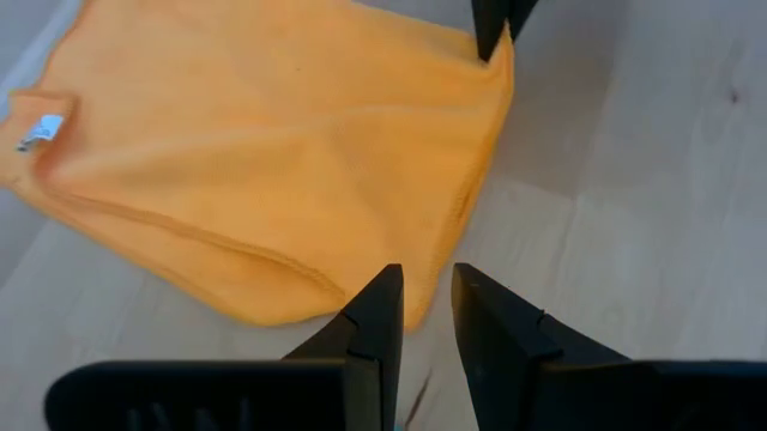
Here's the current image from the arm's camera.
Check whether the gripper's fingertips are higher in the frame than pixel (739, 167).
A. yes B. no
B. no
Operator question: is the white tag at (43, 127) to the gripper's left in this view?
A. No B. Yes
B. Yes
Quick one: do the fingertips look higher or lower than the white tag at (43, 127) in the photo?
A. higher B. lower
B. lower
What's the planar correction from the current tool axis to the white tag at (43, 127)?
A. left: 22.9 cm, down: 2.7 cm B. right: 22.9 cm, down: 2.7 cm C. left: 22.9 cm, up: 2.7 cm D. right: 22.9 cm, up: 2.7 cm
C. left: 22.9 cm, up: 2.7 cm
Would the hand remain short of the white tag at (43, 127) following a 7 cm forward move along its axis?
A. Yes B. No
A. Yes
